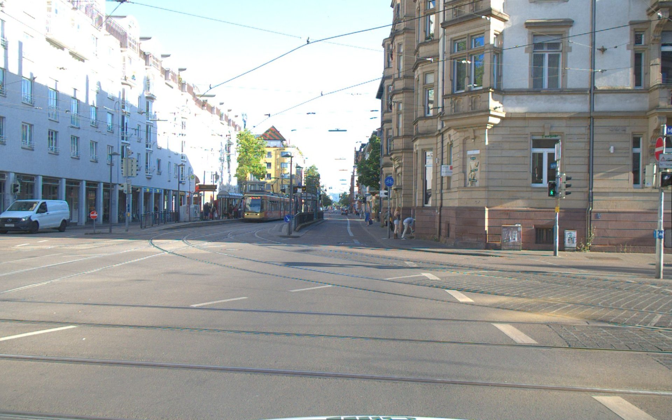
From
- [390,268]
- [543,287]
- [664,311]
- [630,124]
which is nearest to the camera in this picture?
[664,311]

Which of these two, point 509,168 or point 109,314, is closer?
point 109,314

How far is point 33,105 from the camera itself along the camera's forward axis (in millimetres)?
37253

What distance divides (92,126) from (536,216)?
37.0 metres

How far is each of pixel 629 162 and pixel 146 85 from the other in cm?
4897

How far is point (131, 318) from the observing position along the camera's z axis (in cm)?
768

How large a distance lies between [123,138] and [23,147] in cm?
1677

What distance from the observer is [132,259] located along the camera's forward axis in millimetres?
16028

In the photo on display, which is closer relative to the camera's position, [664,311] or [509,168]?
[664,311]

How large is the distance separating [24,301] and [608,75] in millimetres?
22475

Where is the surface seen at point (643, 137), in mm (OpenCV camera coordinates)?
(12445, -2735, 23326)

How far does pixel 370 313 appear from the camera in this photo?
8.38 m

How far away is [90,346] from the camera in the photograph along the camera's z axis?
617cm

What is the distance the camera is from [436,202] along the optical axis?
3043 cm

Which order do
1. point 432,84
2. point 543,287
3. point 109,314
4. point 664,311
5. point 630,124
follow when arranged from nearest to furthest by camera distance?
point 109,314, point 664,311, point 543,287, point 630,124, point 432,84

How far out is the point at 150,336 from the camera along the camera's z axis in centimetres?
671

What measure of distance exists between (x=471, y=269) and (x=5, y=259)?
41.0 feet

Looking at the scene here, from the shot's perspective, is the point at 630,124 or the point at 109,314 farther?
the point at 630,124

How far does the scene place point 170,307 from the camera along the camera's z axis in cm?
858

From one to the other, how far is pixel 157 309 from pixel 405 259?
415 inches

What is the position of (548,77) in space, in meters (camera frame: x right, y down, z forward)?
(8.78, -5.20, 23.93)

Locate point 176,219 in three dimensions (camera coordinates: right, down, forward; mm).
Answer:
(-13304, 1025, 45538)

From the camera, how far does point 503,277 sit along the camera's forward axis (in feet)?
43.8
